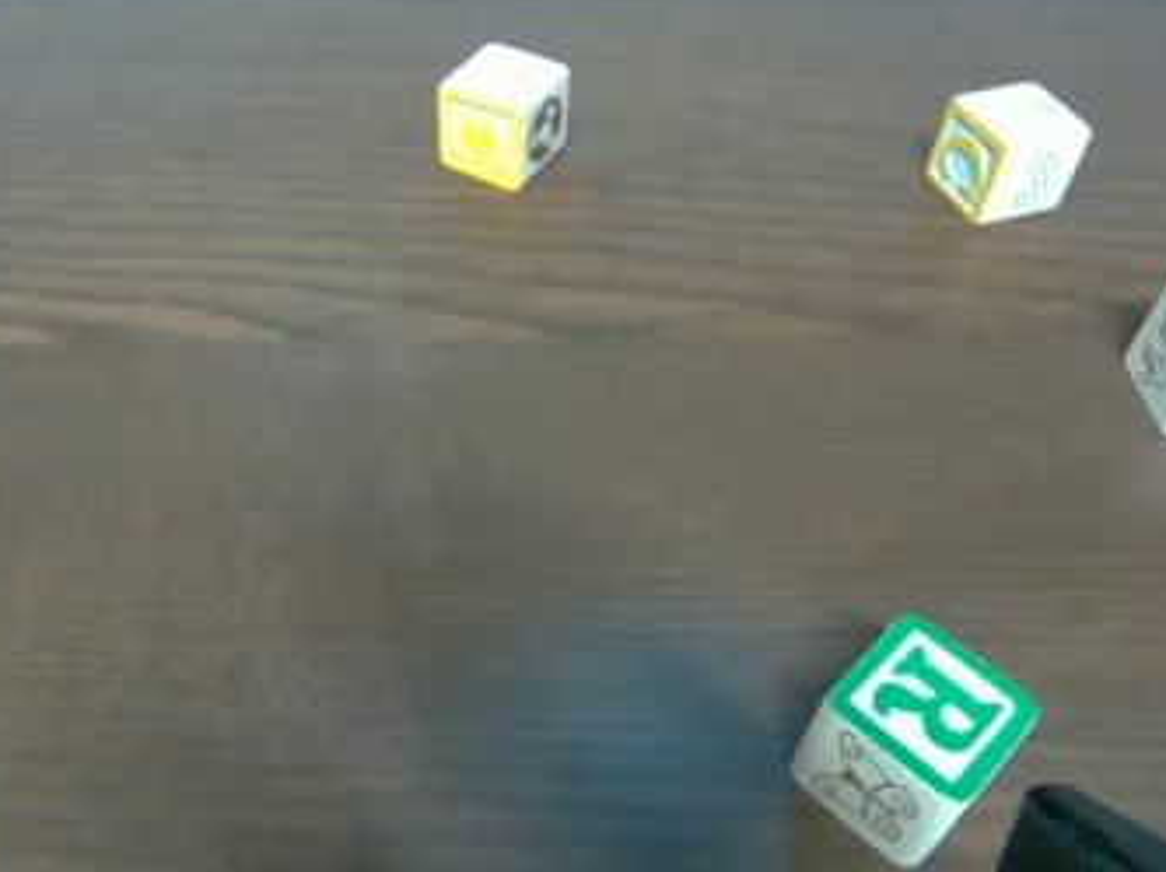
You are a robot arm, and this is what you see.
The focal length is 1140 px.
If this photo were mirrored horizontally, which would appear on the left, the green block at pixel (922, 691) or the cube at pixel (502, 96)? the green block
If the cube at pixel (502, 96) is ranked as more distant from the camera than the green block at pixel (922, 691), is that ranking wrong or correct? correct
Shove the green block at pixel (922, 691) away from the cube at pixel (502, 96): does it go left or right in this picture? right
